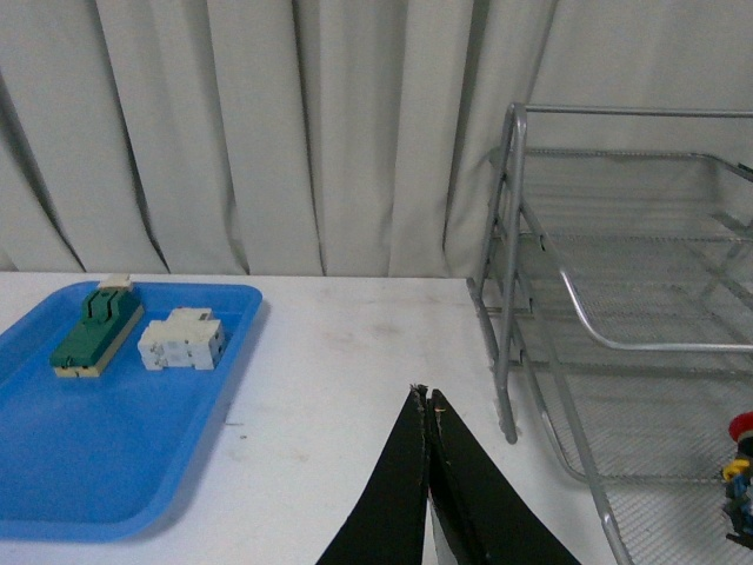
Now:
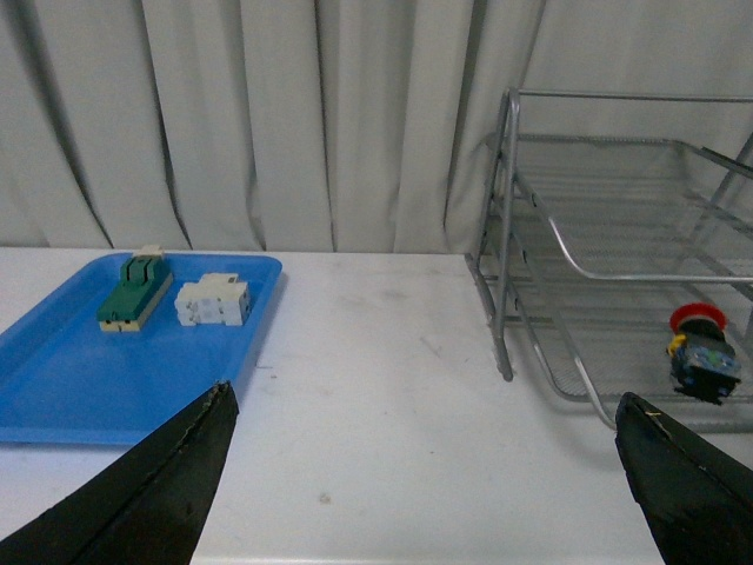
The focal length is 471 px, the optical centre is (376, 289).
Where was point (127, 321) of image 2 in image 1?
[85, 367]
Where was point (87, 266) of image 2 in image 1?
[48, 298]
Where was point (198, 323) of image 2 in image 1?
[165, 366]
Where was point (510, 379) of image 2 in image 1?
[513, 441]
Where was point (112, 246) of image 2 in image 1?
[84, 270]
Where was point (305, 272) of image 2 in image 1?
[289, 301]
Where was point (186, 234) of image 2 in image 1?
[162, 257]
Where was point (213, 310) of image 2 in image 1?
[181, 353]
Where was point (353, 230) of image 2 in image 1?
[343, 253]
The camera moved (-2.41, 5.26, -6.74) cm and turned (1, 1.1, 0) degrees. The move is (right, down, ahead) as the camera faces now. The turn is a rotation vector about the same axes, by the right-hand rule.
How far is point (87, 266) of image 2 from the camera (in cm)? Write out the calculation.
Match in image 1: (48, 298)
Lens distortion: small
With the camera's turn undone = (48, 298) rotated by (-1, -1.1, 0) degrees = (34, 306)
Parallax in x = 34 - 87 = -53 px
Pixels from centre = 34 - 376 = -342 px
Depth = (focal length * move right - pixels from centre * move ahead) / parallax = (471 * (-2.41) - (-342) * (-6.74)) / (-53) = (-1135.11 - 2305.08) / (-53) = -3440.19 / (-53) = 64.9 cm
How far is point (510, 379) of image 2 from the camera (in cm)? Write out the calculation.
Match in image 1: (513, 441)
Lens distortion: small
With the camera's turn undone = (513, 441) rotated by (-1, -1.1, 0) degrees = (504, 449)
Parallax in y = 449 - 379 = 70 px
Pixels from centre = 449 - 289 = 160 px
Depth = (focal length * move down - pixels from centre * move ahead) / parallax = (471 * 5.26 - 160 * (-6.74)) / 70 = (2477.46 - (-1078.4)) / 70 = 3555.86 / 70 = 50.8 cm
